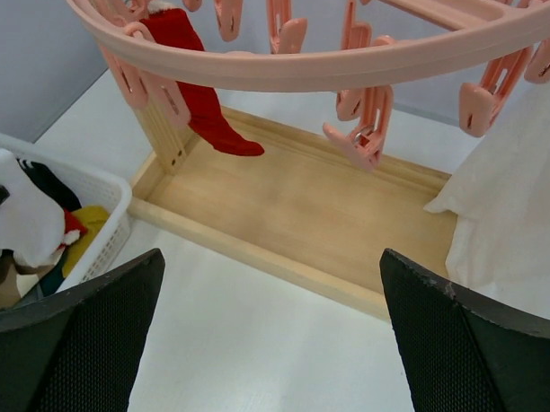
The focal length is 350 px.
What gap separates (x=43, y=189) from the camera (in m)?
0.524

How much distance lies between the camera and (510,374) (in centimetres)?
6.8

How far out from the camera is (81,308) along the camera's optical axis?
8.7 cm

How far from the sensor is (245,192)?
59.0 cm

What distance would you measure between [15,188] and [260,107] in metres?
0.446

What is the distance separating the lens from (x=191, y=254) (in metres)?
0.542

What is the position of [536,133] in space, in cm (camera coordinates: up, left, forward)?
(7.2, -25.9, 34.2)

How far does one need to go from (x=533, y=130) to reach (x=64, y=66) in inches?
33.75

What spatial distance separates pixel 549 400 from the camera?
6.0 centimetres

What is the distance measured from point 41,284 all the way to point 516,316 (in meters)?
0.557

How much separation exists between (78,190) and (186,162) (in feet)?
0.582

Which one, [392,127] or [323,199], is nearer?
[323,199]

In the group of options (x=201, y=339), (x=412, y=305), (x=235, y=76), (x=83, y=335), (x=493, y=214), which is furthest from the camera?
(x=201, y=339)

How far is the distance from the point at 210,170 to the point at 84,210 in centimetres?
20.7

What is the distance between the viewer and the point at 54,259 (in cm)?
47.6

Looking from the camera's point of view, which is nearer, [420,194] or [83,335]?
[83,335]

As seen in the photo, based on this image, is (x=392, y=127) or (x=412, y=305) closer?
(x=412, y=305)

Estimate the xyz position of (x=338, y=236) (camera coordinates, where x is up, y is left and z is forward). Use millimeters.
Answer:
(-47, -97, 540)

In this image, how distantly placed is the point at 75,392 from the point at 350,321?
43.6cm

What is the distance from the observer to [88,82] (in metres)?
0.799

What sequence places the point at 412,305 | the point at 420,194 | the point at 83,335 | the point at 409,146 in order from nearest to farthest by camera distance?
the point at 83,335, the point at 412,305, the point at 420,194, the point at 409,146

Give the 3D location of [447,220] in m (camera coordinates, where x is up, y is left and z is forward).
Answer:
(-0.022, -0.269, 0.540)

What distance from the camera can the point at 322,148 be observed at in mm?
590
